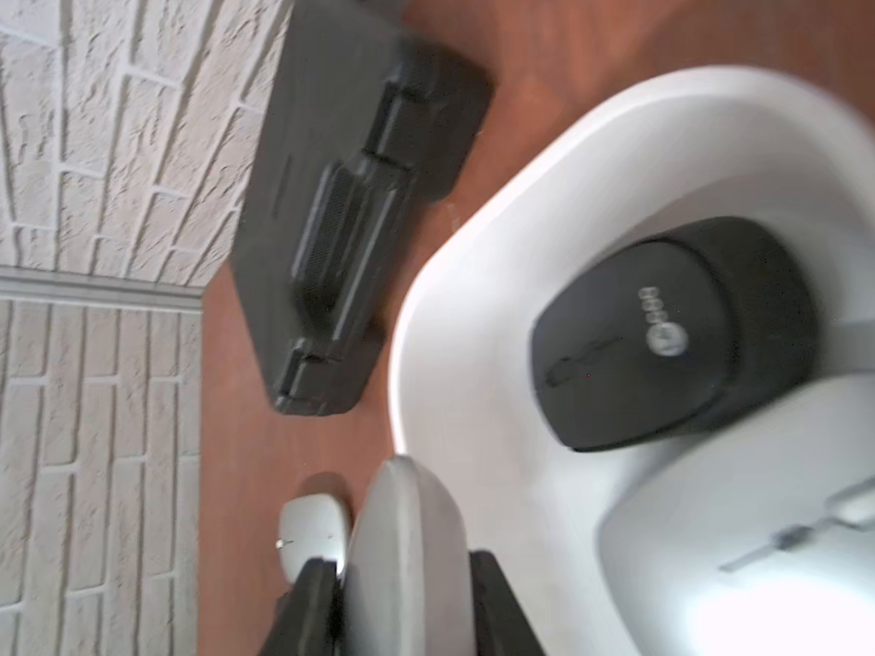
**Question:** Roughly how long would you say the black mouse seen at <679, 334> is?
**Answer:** 9 centimeters.

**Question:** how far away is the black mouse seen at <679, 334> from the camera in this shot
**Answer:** 14 centimeters.

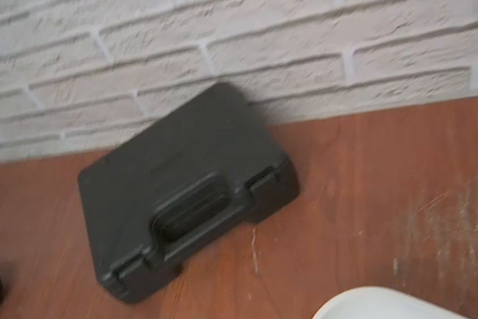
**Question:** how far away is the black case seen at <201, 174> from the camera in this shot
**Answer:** 41 centimeters.

